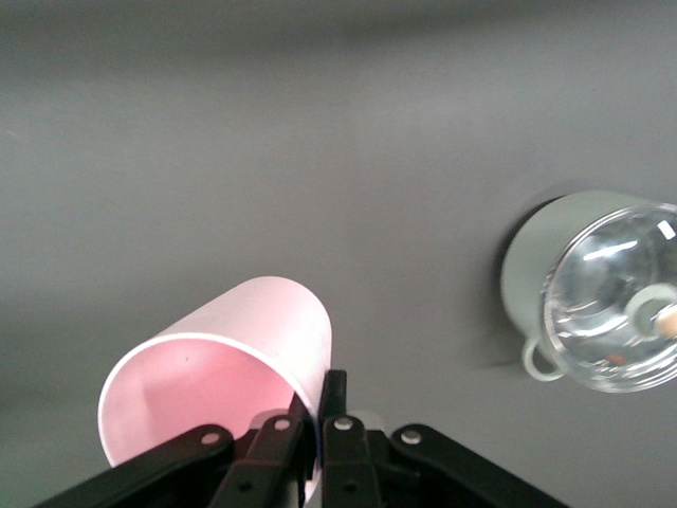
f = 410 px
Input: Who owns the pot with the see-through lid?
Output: The photo doesn't show who owns the pot.
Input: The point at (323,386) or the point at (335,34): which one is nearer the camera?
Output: point at (323,386)
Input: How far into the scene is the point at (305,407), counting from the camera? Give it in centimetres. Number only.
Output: 13.2
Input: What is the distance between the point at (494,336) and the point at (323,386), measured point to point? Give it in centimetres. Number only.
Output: 56.8
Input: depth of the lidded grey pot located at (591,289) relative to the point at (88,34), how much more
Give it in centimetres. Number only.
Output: 8.3
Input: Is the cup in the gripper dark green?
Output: No, it's pink.
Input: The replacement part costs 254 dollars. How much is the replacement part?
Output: 254 dollars
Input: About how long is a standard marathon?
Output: About 42.2 kilometres
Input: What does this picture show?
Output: A black gripper holds a pink cup above a plain grey surface, with a pale grey-green pot with a clear lid off to the right.
